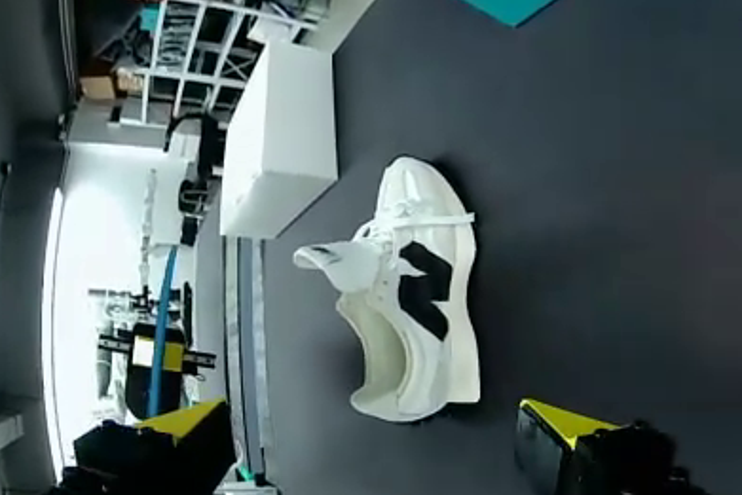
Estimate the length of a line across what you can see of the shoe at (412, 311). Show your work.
Physical size ≈ 20.8 cm
Edge pixels: (374, 215), (450, 403)
Apparent size = √((450 - 374)² + (403 - 215)²) = 203 px
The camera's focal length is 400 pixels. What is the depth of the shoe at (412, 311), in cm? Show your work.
Distance from the camera = focal length × physical size / apparent size = 400 × 20.8 / 203 = 41.0 cm
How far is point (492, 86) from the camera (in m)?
0.388
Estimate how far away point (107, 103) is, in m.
4.109
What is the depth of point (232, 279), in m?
1.469
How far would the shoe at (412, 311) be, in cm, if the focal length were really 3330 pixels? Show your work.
Distance from the camera = focal length × physical size / apparent size = 3330 × 20.8 / 203 = 341.2 cm
